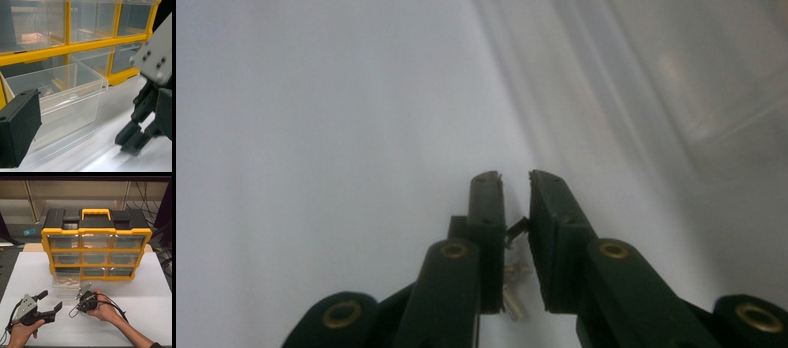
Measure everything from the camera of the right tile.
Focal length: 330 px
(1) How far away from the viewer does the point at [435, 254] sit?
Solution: 6.6 cm
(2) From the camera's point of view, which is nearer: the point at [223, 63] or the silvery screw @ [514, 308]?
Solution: the silvery screw @ [514, 308]
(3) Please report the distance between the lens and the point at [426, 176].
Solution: 13.0 cm
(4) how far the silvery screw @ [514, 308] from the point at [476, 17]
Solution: 12.9 cm
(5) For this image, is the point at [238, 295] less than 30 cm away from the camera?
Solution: yes
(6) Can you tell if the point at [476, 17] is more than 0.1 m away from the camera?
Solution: yes
